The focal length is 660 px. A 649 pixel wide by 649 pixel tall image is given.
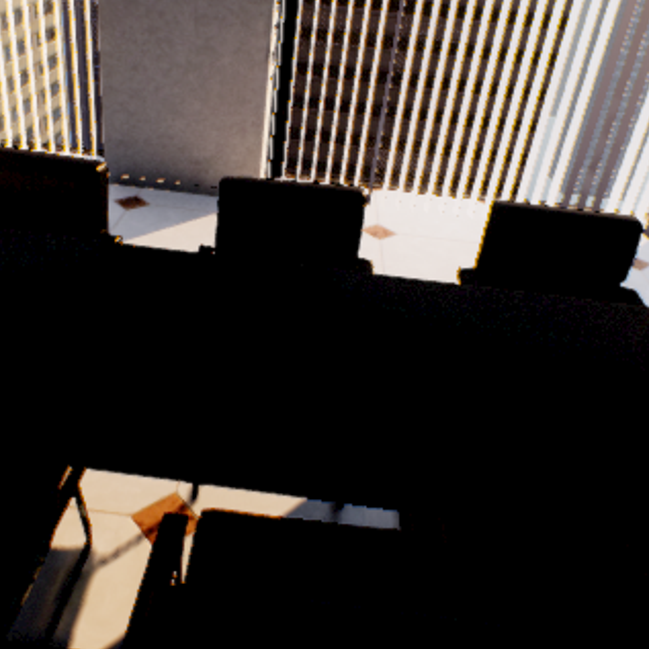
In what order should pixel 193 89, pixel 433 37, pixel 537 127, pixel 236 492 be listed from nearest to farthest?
pixel 236 492 < pixel 193 89 < pixel 433 37 < pixel 537 127

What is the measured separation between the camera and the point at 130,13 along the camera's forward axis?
3478 millimetres

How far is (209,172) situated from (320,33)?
188ft

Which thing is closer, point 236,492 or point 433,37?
point 236,492

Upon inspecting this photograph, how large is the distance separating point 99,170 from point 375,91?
60.5 m

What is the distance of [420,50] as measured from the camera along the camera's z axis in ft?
186

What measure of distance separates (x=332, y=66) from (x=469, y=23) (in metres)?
12.1

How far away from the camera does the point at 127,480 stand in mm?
2127

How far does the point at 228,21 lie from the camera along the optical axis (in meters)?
3.50

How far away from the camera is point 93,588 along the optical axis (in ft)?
5.93

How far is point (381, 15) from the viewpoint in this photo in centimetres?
5498

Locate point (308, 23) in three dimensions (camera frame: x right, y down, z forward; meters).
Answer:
(-1.57, -26.42, 55.37)

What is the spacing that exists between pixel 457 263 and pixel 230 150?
1.51 metres

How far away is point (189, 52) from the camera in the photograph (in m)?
3.59

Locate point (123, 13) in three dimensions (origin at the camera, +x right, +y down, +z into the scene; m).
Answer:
(-1.13, -1.76, 3.48)

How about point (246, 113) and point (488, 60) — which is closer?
point (246, 113)

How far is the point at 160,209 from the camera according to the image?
3819 mm

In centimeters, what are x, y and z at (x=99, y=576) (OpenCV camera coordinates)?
(-63, 69, 184)

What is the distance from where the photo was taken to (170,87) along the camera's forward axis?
12.2ft

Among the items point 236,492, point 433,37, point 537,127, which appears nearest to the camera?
point 236,492

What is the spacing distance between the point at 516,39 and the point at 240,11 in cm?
5977

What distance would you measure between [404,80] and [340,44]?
6.60 m
